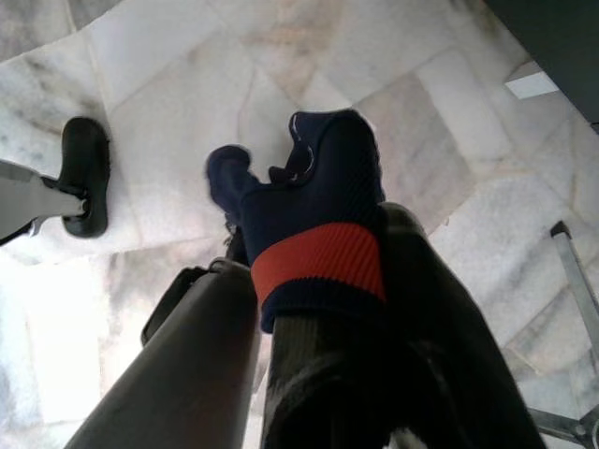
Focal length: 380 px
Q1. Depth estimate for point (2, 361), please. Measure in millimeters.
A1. About 693 mm

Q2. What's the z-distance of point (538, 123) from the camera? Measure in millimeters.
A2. About 640 mm

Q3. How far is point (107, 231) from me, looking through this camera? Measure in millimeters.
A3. About 639 mm

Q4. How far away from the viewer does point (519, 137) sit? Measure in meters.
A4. About 0.645 m

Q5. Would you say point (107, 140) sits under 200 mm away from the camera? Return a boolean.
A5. False

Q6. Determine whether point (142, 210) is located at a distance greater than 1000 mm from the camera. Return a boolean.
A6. False

